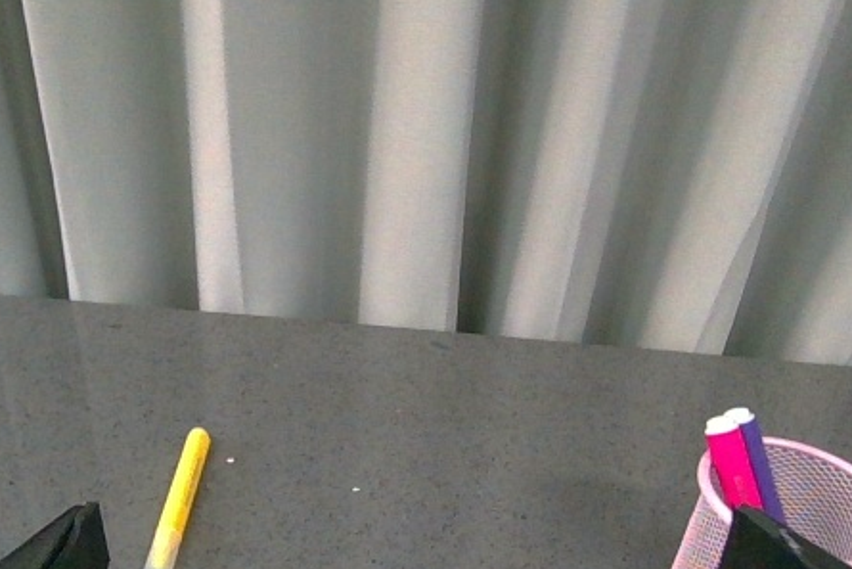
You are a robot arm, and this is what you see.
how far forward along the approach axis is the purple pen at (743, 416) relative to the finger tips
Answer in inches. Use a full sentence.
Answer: The remaining forward travel before the fingers are even with the purple pen at (743, 416) is 7.8 inches.
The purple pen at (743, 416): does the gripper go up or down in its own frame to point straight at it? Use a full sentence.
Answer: To aim directly at the purple pen at (743, 416), the end effector must shift, in its own frame, down.
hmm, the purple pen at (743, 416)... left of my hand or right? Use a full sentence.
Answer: The purple pen at (743, 416) lies to the gripper's right.
